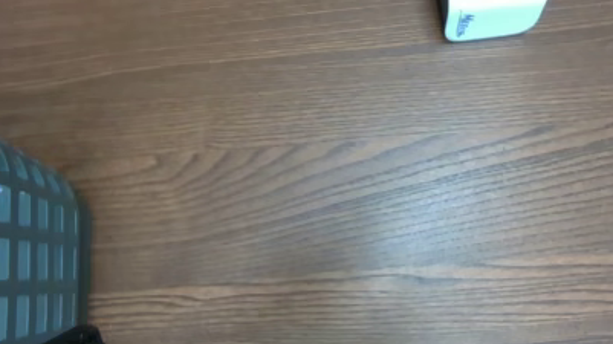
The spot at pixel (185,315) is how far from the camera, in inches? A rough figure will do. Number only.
18
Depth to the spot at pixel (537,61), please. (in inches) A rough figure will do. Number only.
18
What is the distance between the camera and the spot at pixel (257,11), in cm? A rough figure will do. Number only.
51
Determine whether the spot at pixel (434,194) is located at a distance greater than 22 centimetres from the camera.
yes
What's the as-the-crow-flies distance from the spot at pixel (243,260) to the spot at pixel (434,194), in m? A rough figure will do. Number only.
0.18
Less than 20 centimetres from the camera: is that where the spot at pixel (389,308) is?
no
